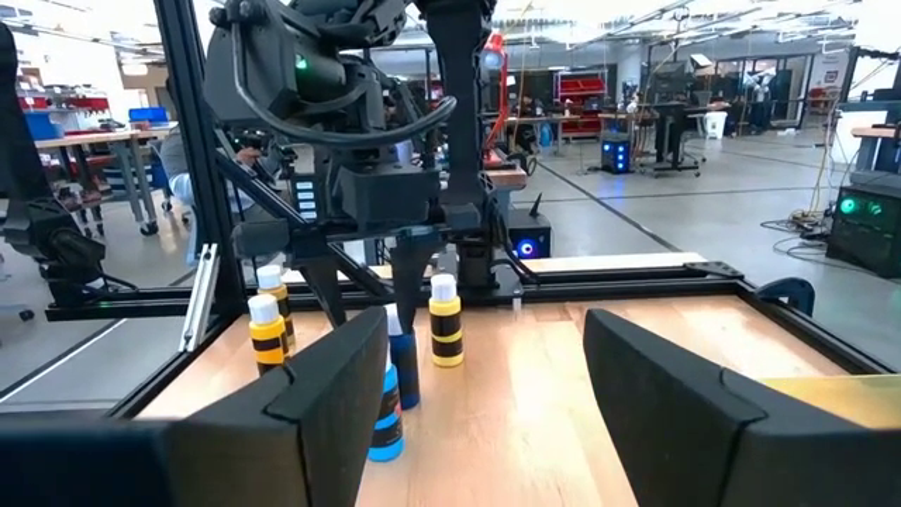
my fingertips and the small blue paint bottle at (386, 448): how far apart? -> 303 mm
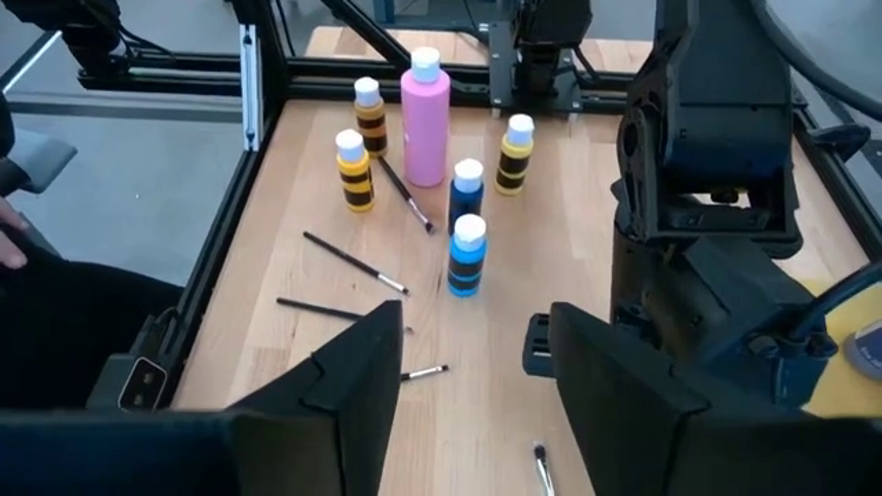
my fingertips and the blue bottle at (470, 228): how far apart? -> 283 mm
